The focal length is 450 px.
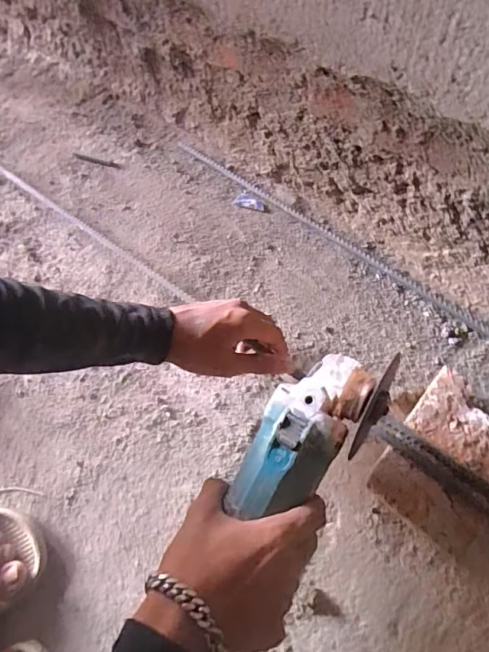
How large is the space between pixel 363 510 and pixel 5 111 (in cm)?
84.0

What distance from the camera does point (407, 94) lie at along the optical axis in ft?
1.264

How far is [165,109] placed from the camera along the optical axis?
688mm

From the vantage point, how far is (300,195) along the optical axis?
2.045 feet

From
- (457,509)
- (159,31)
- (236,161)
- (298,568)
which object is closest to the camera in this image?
(298,568)

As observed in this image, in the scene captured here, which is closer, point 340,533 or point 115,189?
point 340,533

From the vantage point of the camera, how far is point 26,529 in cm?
46.1

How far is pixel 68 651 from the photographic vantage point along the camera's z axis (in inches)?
16.71

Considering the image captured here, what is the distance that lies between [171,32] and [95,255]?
1.006 feet

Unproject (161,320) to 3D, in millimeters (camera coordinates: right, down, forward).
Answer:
(-77, -7, 427)

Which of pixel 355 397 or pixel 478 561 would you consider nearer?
pixel 355 397

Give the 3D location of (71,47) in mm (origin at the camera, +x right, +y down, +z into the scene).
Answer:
(-299, -488, 758)

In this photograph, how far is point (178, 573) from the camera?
308 mm

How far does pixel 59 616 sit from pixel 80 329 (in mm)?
265

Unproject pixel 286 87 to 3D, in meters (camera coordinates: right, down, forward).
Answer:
(0.049, -0.276, 0.495)

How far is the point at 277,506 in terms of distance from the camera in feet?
1.122

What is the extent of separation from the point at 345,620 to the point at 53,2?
3.035 ft

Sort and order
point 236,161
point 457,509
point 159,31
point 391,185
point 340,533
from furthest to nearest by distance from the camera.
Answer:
point 236,161 > point 159,31 > point 391,185 > point 340,533 > point 457,509

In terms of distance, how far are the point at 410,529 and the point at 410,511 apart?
47mm

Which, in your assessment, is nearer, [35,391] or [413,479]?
[413,479]

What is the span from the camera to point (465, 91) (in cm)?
34.5

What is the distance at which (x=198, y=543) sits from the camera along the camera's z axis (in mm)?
326

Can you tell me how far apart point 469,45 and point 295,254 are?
31.5cm
